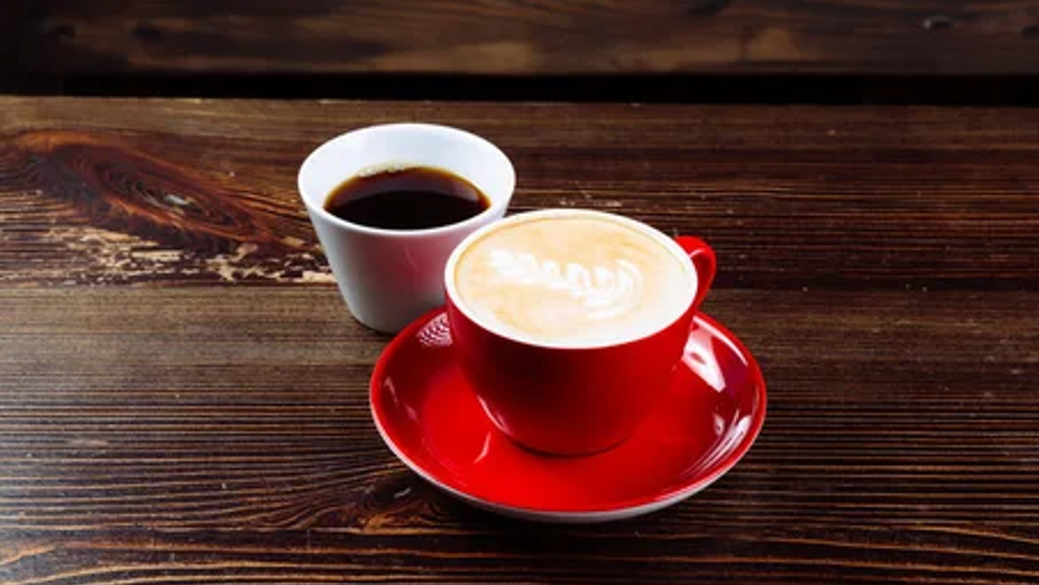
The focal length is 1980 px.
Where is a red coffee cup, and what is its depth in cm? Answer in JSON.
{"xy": [574, 368], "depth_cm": 70.8}
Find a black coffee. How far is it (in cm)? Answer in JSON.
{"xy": [407, 198], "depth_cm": 86.2}
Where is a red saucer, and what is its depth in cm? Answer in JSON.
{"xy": [569, 485], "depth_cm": 73.5}
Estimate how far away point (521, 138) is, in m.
1.034
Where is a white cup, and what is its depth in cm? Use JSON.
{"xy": [397, 253], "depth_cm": 80.4}
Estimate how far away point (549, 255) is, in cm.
76.6
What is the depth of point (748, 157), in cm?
102.8
